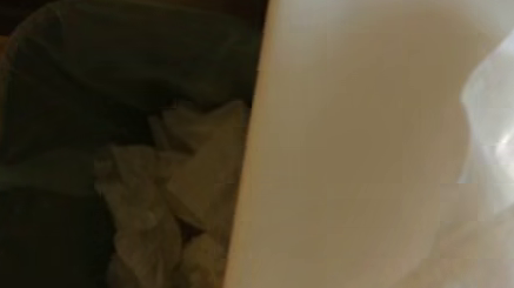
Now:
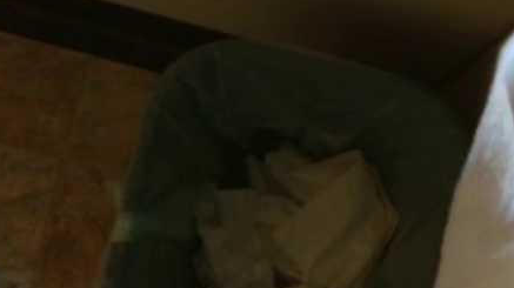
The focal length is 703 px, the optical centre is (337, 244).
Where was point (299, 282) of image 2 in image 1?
[203, 231]
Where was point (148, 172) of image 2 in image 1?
[9, 127]
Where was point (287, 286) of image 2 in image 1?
[194, 235]
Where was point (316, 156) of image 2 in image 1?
[208, 109]
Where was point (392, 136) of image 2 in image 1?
[249, 78]
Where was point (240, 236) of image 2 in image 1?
[137, 190]
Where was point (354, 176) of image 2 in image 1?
[237, 123]
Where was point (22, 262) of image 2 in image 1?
out of view
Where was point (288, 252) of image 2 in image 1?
[183, 200]
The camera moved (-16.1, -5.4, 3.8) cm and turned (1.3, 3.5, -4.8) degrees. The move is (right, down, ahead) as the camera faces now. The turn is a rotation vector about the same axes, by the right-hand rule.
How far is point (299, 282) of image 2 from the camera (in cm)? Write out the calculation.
Match in image 1: (203, 231)
Lens distortion: small
Without the rotation = (203, 231) rotated by (-1.3, -3.5, 4.8) degrees = (159, 234)
Disparity in x = 159 - 299 = -140 px
Pixels from centre = 159 - 337 = -178 px
Depth = (focal length * move right - pixels from centre * move ahead) / disparity = (703 * (-16.1) - (-178) * 3.8) / (-140) = (-11318.3 - (-676.4)) / (-140) = -10641.9 / (-140) = 76.0 cm
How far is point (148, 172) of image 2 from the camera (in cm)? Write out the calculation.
Match in image 1: (9, 127)
Lens distortion: small
Without the rotation = (9, 127) rotated by (-1.3, -3.5, 4.8) degrees = (-33, 110)
Disparity in x = -33 - 148 = -181 px
Pixels from centre = -33 - 337 = -370 px
Depth = (focal length * move right - pixels from centre * move ahead) / disparity = (703 * (-16.1) - (-370) * 3.8) / (-181) = (-11318.3 - (-1406)) / (-181) = -9912.3 / (-181) = 54.8 cm
